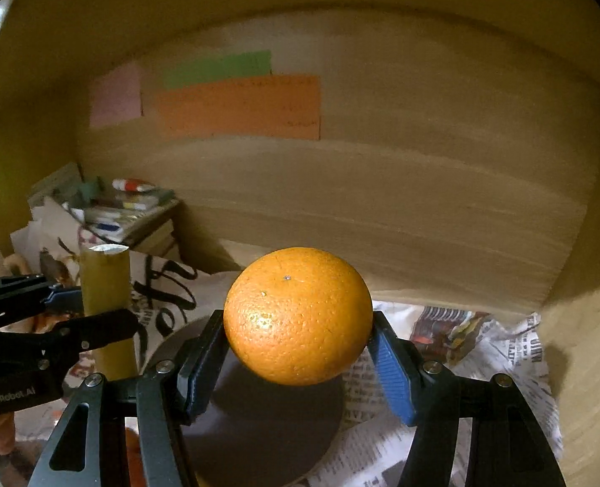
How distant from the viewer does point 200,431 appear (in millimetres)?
171

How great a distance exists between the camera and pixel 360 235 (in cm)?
26.7

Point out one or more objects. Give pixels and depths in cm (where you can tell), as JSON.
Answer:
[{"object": "dark round plate", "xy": [262, 436], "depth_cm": 17.4}, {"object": "wooden side wall", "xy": [590, 352]}]

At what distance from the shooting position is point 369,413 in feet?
0.658

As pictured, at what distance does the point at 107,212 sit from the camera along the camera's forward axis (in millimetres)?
261

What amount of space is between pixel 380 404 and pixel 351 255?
16.4 cm

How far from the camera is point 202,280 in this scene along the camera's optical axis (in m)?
0.299

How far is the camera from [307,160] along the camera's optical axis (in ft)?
0.800

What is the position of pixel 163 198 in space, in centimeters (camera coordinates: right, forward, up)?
(-17.9, 30.5, 6.1)

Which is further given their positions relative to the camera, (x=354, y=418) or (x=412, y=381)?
(x=354, y=418)

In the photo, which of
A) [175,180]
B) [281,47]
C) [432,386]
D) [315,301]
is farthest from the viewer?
[175,180]

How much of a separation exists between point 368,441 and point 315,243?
213 mm

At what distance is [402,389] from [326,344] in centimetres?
3.0

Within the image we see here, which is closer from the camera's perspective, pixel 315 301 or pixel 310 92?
pixel 315 301

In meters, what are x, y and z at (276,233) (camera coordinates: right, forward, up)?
(-0.028, 0.300, 0.011)

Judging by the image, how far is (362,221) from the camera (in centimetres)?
25.9

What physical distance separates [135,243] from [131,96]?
8.05 inches

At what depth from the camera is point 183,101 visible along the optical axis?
9.64 inches
